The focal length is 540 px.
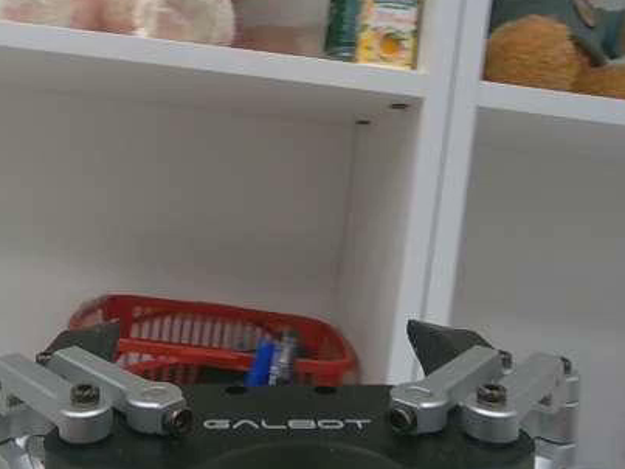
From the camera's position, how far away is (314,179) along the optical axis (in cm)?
55.5

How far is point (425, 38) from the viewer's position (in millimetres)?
379

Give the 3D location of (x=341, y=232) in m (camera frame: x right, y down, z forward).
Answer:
(0.028, -0.004, 0.565)

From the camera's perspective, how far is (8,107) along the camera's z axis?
0.50 metres

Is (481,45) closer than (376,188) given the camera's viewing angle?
Yes

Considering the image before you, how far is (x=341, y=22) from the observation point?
0.42 metres

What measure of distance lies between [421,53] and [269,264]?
0.873 ft

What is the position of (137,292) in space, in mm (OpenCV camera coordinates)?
(-179, 59, 543)

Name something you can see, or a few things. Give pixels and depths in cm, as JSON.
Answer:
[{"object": "blue-capped pen", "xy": [262, 359], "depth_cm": 40.7}]

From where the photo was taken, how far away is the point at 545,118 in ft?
1.31

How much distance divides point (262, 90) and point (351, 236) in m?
0.19

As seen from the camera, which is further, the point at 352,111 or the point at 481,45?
the point at 352,111

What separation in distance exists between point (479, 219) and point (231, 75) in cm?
34.8

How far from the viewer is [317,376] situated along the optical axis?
1.420 feet

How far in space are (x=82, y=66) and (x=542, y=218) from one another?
1.594 feet

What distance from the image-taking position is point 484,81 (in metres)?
0.38

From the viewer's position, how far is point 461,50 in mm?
369

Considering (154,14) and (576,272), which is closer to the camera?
(154,14)
